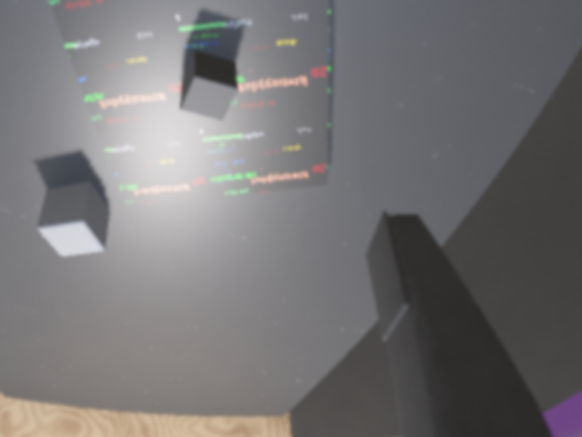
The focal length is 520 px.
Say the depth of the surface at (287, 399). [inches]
around 34.3 inches
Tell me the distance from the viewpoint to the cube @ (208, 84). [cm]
around 26.9 centimeters
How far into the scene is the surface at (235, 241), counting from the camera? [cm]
around 45.9 centimeters
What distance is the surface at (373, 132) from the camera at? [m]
around 0.369 meters
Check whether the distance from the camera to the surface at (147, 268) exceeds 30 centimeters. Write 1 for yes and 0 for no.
1
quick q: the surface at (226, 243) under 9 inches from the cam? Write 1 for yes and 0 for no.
0
